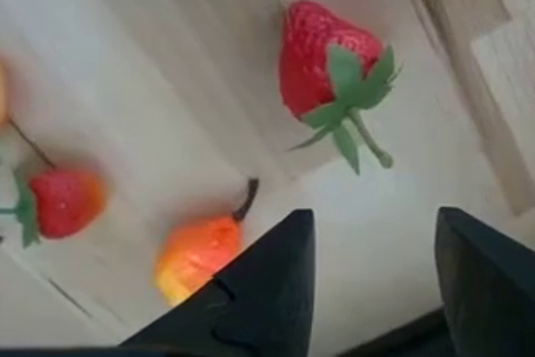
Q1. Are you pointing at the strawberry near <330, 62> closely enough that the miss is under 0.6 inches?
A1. no

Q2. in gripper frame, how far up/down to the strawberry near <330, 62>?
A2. up by 1.1 inches

